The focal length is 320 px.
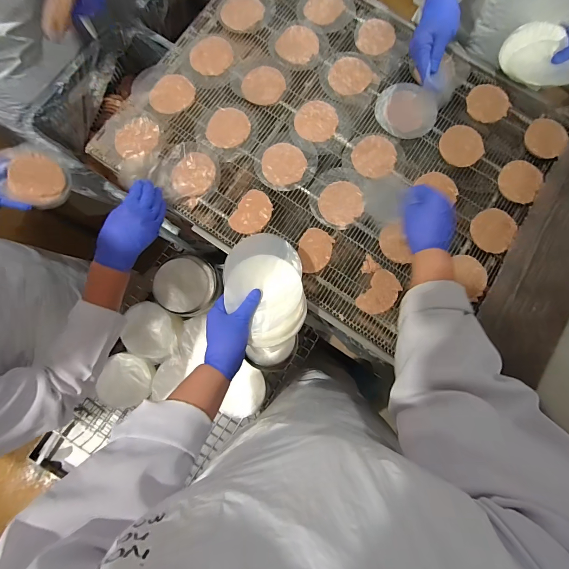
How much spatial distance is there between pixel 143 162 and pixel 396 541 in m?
0.653

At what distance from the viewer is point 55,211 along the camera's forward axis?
3.942 feet

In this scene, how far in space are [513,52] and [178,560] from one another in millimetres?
841

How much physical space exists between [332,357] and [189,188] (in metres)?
0.791

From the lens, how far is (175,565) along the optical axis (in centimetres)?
19.2

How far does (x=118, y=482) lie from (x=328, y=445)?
219 mm

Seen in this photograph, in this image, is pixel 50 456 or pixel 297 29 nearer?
pixel 297 29

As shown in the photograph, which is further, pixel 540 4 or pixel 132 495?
pixel 540 4

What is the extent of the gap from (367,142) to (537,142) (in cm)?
34.8

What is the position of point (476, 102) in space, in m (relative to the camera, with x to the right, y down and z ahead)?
(0.389, -0.373, 0.610)

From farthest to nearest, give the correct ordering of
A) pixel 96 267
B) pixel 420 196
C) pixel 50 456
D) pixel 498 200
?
1. pixel 50 456
2. pixel 498 200
3. pixel 96 267
4. pixel 420 196

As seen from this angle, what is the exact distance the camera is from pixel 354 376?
1143 millimetres

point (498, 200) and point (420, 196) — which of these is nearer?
point (420, 196)

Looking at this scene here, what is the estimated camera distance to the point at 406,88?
62.1 cm

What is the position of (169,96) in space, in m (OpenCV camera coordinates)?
(-0.228, -0.379, 0.627)

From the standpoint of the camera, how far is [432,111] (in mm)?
610

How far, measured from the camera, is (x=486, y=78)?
626 millimetres

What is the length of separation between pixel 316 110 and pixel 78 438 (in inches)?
36.32

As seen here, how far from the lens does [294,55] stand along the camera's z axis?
2.049ft

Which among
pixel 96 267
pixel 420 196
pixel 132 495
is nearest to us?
pixel 132 495

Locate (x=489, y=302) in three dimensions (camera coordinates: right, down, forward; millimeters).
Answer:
(332, 26, 512)

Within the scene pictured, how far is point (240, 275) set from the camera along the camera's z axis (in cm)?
50.5

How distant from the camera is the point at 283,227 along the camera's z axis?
60.4 cm
